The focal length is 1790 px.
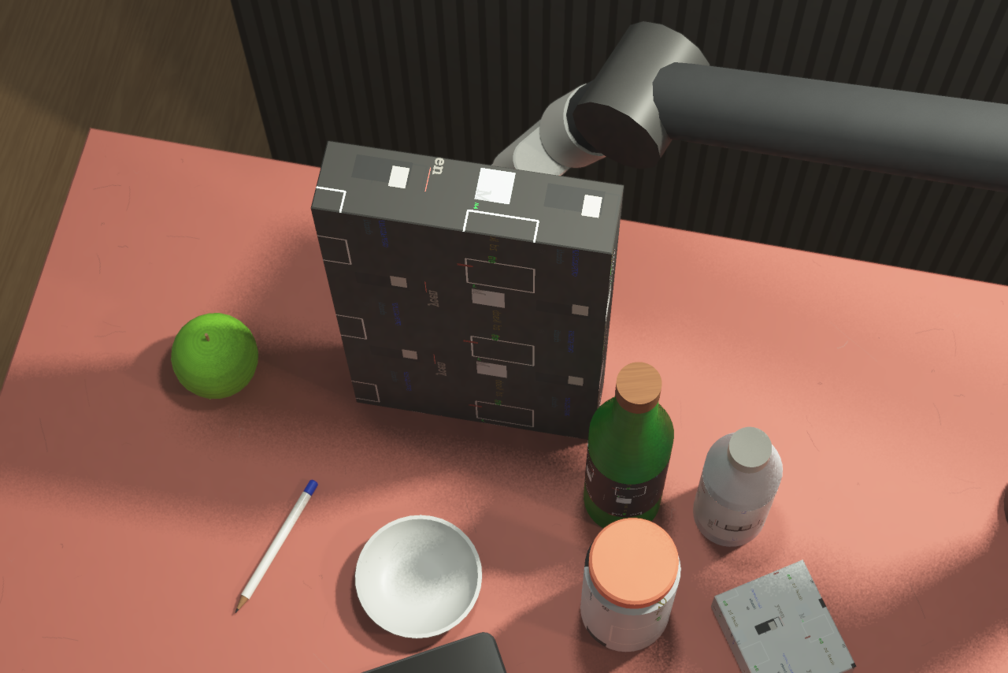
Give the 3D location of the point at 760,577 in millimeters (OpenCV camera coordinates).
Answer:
(190, 179, 1327)

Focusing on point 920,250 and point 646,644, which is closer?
point 646,644

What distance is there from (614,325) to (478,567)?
0.776 feet

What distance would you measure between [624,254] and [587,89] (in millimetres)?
340

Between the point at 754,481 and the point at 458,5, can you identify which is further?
the point at 458,5

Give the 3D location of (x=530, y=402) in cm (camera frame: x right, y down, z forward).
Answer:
(2.0, 5.0, 135.2)

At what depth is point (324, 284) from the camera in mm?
1461

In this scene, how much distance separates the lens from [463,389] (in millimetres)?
1353

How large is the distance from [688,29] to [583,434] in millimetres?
574

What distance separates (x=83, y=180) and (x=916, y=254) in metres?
1.05

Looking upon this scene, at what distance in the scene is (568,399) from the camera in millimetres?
1332

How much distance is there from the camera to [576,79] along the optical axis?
1.93 m

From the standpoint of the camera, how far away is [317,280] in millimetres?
1463

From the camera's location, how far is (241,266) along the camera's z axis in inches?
57.82

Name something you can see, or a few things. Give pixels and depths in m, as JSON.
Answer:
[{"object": "bottle", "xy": [737, 487], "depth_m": 1.266}]

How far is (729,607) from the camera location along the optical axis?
4.322ft

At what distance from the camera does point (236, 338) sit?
4.529 ft

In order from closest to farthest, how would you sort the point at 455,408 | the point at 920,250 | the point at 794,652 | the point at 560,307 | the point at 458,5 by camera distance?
the point at 560,307 → the point at 794,652 → the point at 455,408 → the point at 458,5 → the point at 920,250
